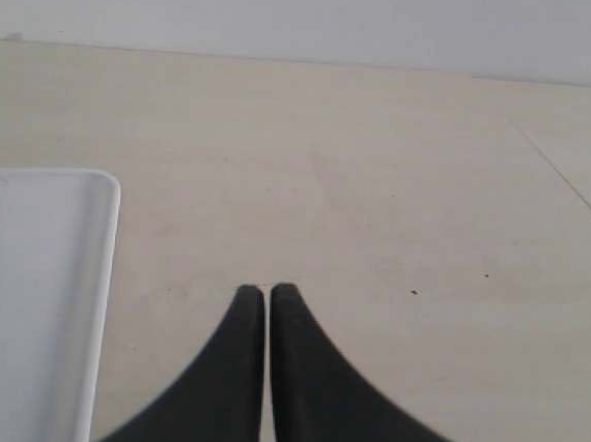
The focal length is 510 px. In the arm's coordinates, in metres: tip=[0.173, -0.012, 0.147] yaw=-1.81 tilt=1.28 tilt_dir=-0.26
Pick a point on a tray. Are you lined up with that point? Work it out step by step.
Tray: pixel (29, 235)
Spot straight below the gripper: below the picture
Offset right in the picture ≈ -0.154 m
Offset up in the picture ≈ 0.195 m
Picture right, in the arm's axes = (cos(yaw), sin(yaw)) = (cos(-1.81), sin(-1.81)) = (-0.237, -0.972)
Picture up, in the arm's axes = (-sin(yaw), cos(yaw)) = (0.972, -0.237)
Move = offset right × picture right + offset up × picture up = -0.154 × (-0.237, -0.972) + 0.195 × (0.972, -0.237) = (0.226, 0.103) m
Target = tip + move = (0.173, -0.012) + (0.226, 0.103) = (0.399, 0.091) m
Distance to move = √(0.226² + 0.103²) = 0.248 m
Lined up (within 0.02 m)? 0.248 ≥ 0.02, so no
